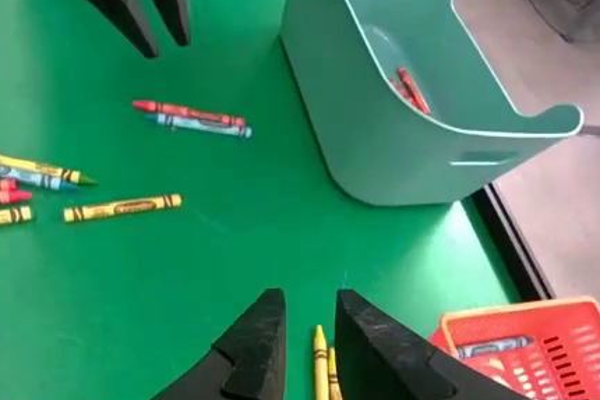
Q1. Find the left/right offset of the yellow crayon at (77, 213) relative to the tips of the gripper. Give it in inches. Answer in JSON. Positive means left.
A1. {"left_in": 5.6}

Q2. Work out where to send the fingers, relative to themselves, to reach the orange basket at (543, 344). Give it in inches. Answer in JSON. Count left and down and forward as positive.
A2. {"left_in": -8.2, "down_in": 6.2, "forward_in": 8.6}

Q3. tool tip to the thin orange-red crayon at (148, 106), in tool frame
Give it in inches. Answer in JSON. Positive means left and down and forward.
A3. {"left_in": 4.4, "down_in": -1.0, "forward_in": 11.0}

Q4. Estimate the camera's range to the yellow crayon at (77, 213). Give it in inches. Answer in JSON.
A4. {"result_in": 11.8}

